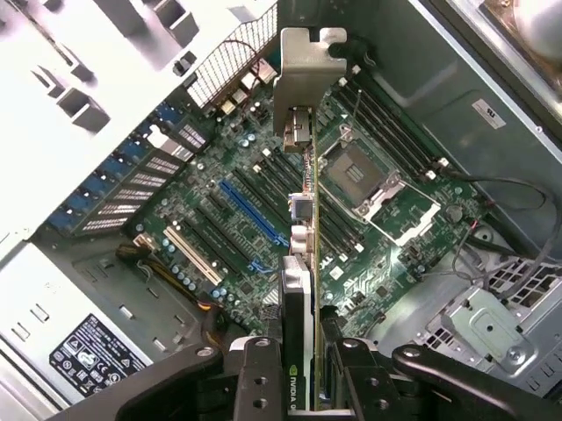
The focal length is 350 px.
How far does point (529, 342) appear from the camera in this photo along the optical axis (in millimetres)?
329

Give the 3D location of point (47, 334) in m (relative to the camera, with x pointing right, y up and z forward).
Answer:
(-0.174, -0.090, 0.257)

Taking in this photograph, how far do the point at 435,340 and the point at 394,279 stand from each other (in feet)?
0.283

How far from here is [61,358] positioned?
0.257m

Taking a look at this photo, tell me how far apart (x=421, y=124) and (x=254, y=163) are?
0.642 feet

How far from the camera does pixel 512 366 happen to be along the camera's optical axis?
32.9 cm

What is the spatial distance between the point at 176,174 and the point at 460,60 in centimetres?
30.0

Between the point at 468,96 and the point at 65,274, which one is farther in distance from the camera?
the point at 468,96

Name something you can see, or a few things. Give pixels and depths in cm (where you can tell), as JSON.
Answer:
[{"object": "motherboard", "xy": [220, 218], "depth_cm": 40.0}, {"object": "gpu", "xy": [299, 290]}]

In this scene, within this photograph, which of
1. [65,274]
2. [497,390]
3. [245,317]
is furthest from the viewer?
[245,317]

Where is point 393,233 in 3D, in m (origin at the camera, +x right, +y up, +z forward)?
(0.133, -0.022, 0.403)

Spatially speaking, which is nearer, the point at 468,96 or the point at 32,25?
the point at 468,96

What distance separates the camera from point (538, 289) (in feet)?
1.127

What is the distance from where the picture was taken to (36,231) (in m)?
0.267

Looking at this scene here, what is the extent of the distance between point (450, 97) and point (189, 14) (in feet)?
0.930

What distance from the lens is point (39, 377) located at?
0.256 metres

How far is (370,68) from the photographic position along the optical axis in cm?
38.8

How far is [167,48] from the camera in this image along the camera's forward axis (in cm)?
41.1
